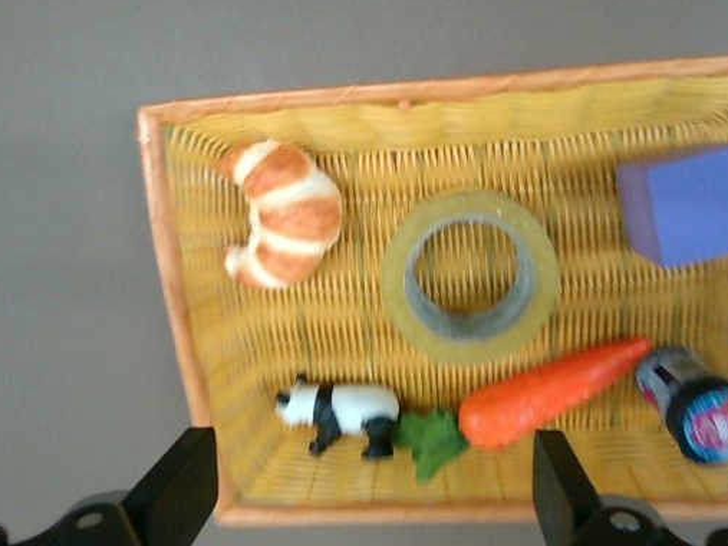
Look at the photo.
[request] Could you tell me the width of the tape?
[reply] approximately 10.9 cm
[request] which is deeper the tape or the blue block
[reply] the tape
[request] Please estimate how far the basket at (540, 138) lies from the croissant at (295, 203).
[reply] approximately 16.8 cm
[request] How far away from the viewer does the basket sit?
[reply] approximately 37.4 cm
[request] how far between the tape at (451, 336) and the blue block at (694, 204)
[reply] approximately 16.4 cm
